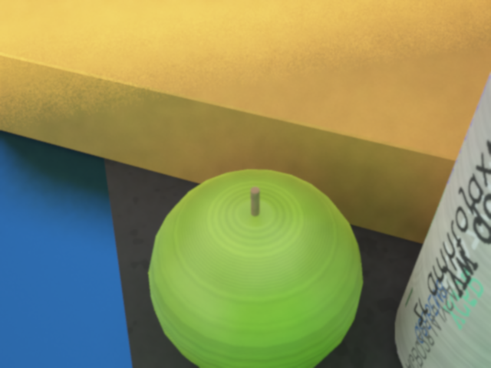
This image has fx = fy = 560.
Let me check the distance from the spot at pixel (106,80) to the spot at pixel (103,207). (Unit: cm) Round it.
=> 6
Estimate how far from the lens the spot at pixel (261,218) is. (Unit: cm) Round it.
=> 16
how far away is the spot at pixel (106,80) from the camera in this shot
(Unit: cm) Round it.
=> 22
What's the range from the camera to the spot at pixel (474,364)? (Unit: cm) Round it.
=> 15
